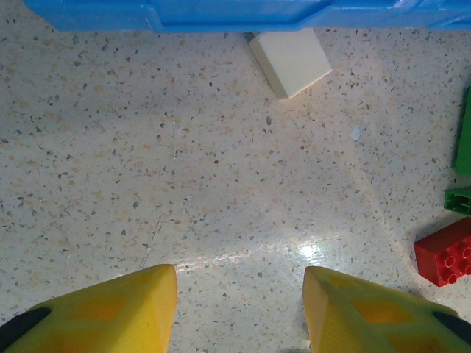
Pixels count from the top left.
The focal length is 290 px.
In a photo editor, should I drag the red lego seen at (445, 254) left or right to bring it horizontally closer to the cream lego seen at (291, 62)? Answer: left
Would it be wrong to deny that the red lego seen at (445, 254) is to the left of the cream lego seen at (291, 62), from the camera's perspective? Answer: no
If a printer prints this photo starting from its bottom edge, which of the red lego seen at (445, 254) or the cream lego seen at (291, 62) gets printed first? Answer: the red lego
